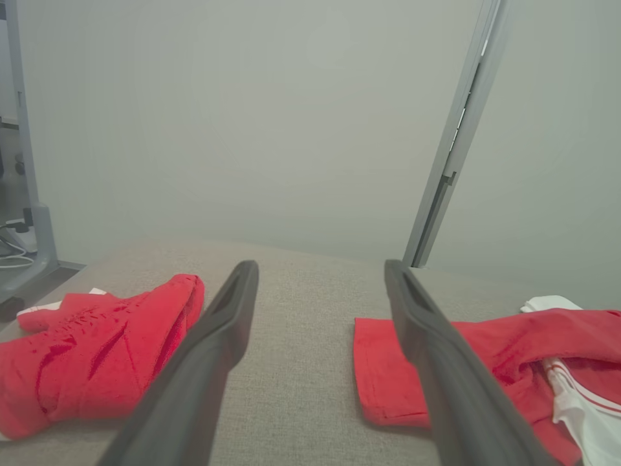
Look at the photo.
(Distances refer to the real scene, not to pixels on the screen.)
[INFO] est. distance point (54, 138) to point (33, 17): 25 centimetres.
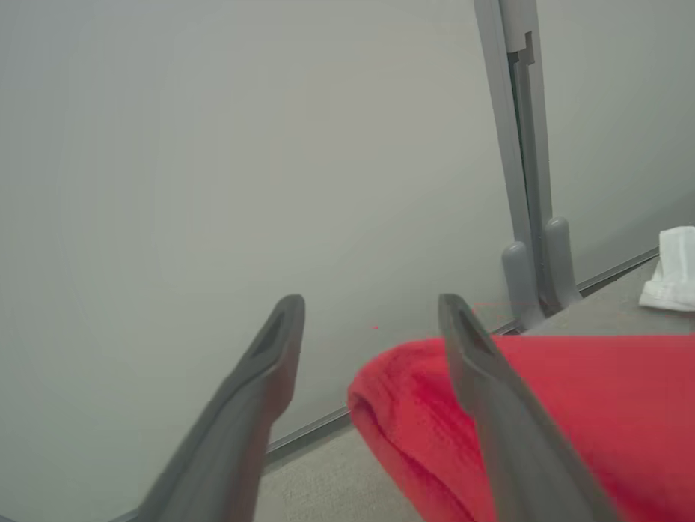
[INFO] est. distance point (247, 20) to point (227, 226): 18 centimetres.
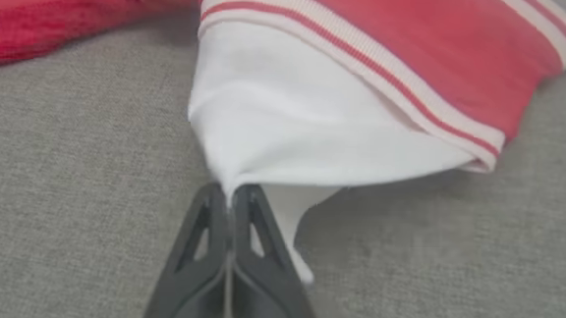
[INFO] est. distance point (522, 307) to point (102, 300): 11 centimetres.
